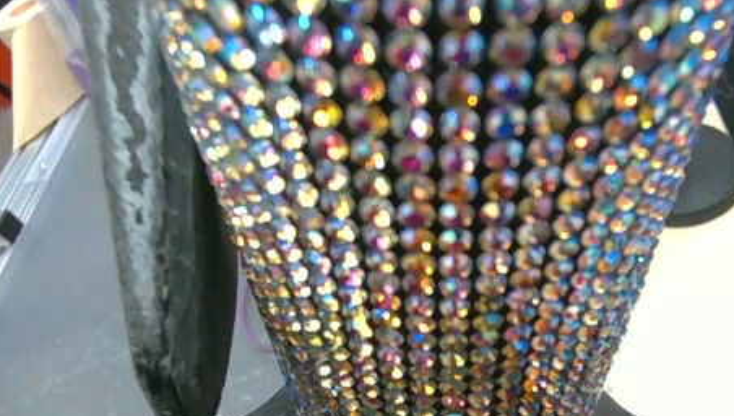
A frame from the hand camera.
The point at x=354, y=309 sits 6.3 centimetres from the camera.
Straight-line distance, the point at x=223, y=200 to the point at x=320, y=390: 2.3 centimetres.
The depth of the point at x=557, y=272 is 6.0 centimetres.
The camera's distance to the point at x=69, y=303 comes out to 74.8 centimetres.
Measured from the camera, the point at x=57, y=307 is 74.8 centimetres away.
